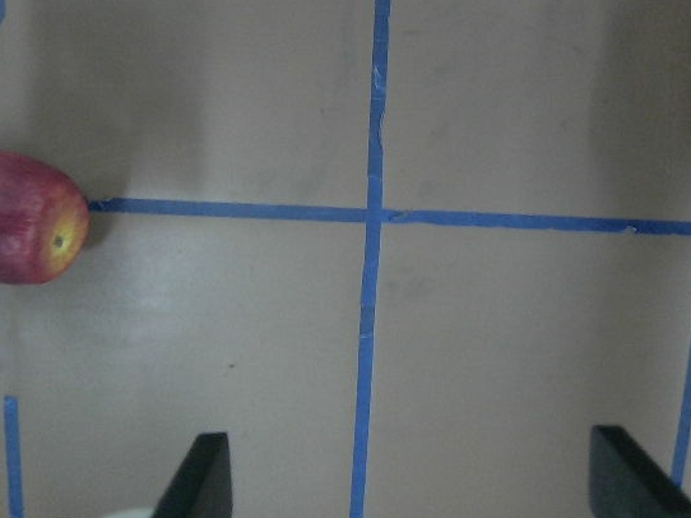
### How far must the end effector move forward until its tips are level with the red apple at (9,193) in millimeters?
185 millimeters.

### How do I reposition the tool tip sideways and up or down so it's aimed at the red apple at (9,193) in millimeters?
214 millimeters left; 58 millimeters up.

